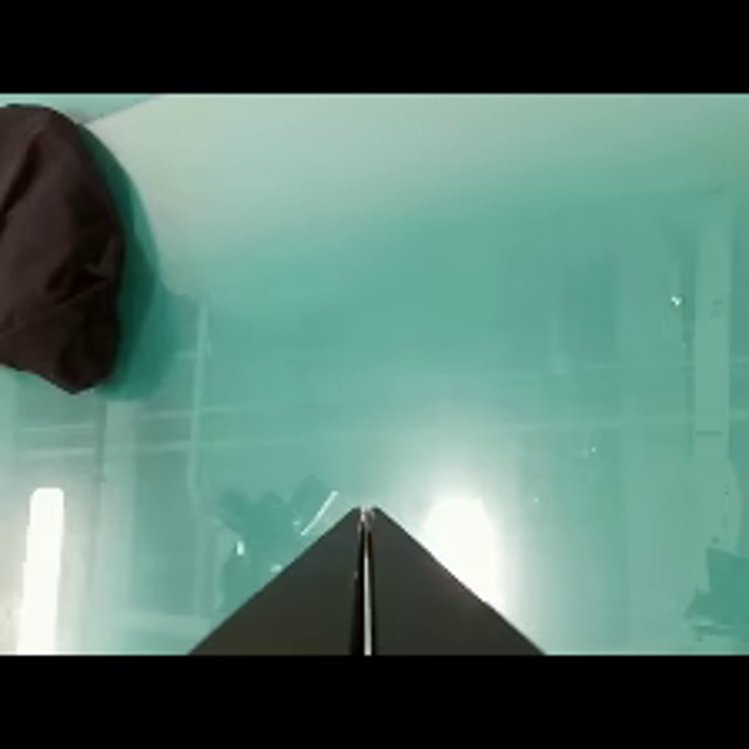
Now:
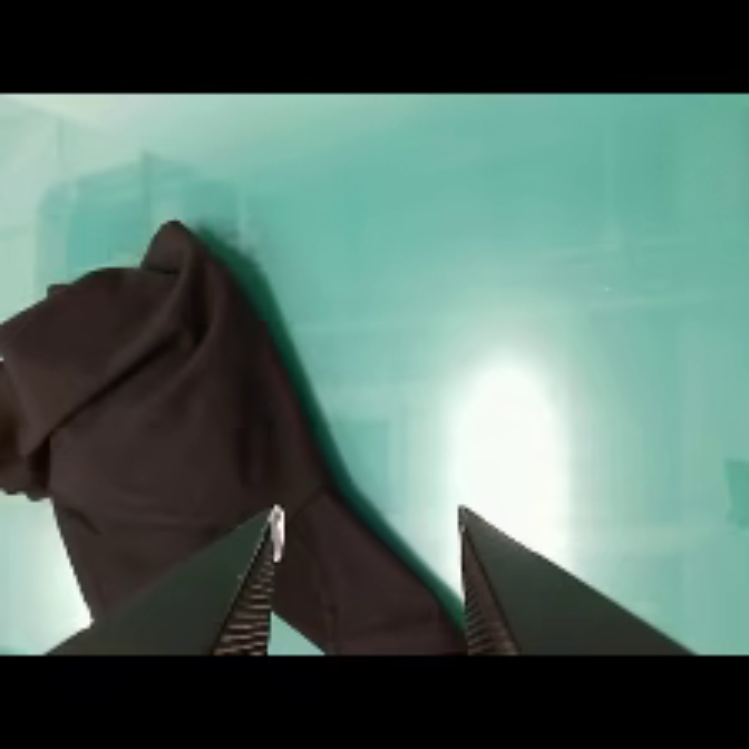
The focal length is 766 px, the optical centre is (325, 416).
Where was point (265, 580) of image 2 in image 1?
on the gripper
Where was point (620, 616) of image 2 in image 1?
on the gripper
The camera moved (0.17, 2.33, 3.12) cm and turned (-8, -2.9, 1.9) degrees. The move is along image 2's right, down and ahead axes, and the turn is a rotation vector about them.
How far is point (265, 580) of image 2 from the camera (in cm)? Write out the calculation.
Same point in image 1: it moves with the camera, so can't triangulate
Estimated depth ≈ 15.4 cm
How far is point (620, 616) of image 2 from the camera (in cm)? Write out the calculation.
Same point in image 1: it moves with the camera, so can't triangulate
Estimated depth ≈ 11.2 cm
